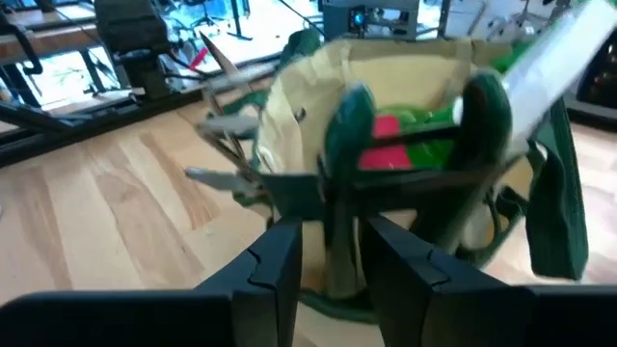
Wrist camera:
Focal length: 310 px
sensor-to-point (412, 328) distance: 6.6 cm
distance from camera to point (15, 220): 31.4 cm
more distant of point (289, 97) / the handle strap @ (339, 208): Point (289, 97)
